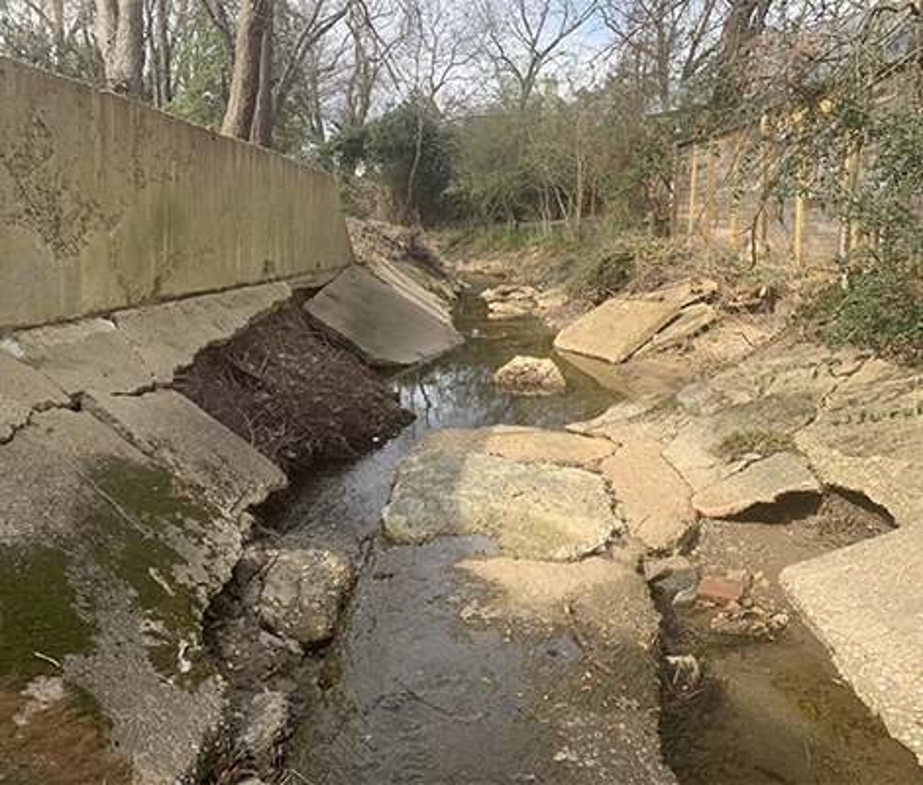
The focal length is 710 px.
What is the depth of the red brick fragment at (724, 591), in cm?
323.5
